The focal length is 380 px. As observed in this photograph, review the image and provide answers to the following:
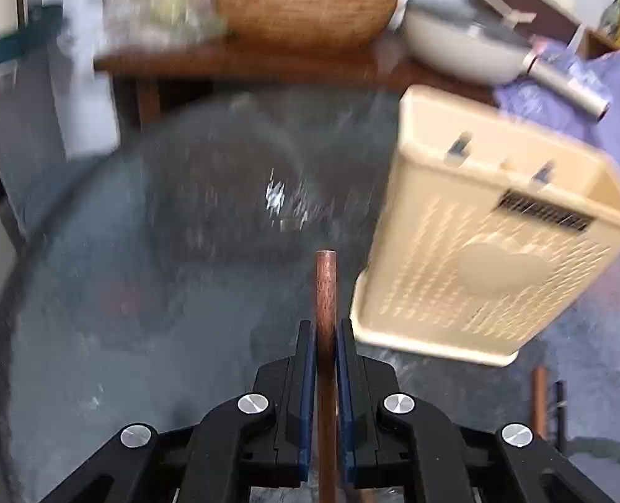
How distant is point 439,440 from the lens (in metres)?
0.07

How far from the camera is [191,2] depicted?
2.028 feet

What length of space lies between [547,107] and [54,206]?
824mm

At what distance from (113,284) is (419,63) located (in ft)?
2.30

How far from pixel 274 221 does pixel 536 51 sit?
27.72 inches

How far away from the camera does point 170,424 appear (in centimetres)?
20.8

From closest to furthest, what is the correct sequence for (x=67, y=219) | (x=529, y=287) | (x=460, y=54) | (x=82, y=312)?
1. (x=529, y=287)
2. (x=82, y=312)
3. (x=67, y=219)
4. (x=460, y=54)

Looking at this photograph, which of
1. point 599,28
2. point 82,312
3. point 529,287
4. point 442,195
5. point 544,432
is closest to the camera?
point 442,195

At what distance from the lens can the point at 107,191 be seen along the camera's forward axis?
0.34 meters

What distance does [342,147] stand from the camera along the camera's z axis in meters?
0.44

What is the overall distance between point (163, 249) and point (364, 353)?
18.0 centimetres

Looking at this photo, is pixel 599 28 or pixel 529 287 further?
pixel 599 28

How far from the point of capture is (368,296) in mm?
236

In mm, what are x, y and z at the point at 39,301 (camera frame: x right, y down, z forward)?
(-216, 42, 246)

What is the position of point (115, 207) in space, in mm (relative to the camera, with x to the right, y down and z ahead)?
(-185, -40, 326)

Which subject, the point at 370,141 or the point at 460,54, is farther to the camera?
the point at 460,54

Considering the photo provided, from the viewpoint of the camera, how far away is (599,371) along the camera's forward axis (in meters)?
0.25

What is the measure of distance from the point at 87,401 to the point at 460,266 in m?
0.24

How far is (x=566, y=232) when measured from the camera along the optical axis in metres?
0.16

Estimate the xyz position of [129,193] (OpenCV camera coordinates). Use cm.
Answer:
(-17.7, -5.5, 34.1)

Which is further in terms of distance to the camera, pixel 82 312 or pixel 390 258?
pixel 82 312

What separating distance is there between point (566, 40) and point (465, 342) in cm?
93.1

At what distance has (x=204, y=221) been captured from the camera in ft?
1.07
